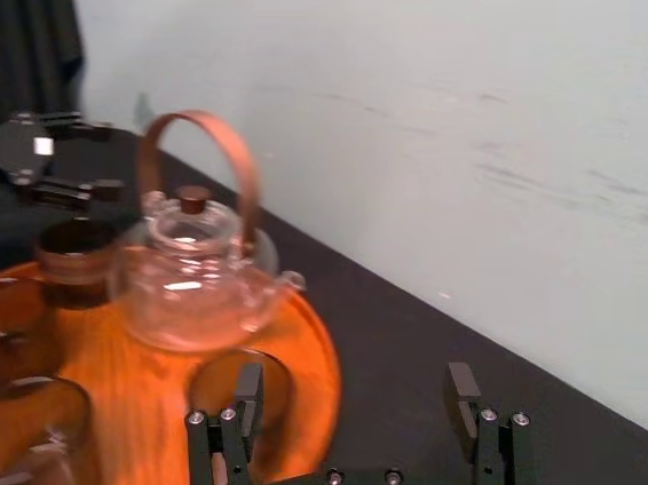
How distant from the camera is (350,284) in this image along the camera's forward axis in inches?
19.88

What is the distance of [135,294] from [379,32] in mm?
337

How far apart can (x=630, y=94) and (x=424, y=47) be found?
0.596 feet

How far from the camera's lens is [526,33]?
0.357 m

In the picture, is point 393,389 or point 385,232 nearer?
point 393,389

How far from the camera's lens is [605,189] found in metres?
0.349

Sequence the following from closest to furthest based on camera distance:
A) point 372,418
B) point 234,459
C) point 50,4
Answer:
1. point 234,459
2. point 372,418
3. point 50,4

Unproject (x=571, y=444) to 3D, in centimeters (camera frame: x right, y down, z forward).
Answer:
(19.3, 15.8, 34.3)

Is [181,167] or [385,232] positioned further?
[181,167]

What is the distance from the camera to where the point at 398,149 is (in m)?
0.473

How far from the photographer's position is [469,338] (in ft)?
1.455

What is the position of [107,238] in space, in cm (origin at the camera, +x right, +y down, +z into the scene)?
(-20.3, -0.4, 42.8)

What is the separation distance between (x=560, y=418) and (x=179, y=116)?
389 mm

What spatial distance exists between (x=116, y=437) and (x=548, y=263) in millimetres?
370

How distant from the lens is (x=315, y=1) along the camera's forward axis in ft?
1.619

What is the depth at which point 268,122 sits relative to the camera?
60.3 cm

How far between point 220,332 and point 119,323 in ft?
0.339

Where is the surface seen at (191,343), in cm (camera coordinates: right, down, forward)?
(-10.4, 8.0, 35.9)

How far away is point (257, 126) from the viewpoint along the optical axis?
2.036 ft

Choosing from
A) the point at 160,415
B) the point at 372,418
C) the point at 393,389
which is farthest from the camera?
the point at 393,389

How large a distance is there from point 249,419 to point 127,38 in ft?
2.725

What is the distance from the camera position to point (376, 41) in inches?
17.95

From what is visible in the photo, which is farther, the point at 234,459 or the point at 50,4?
the point at 50,4
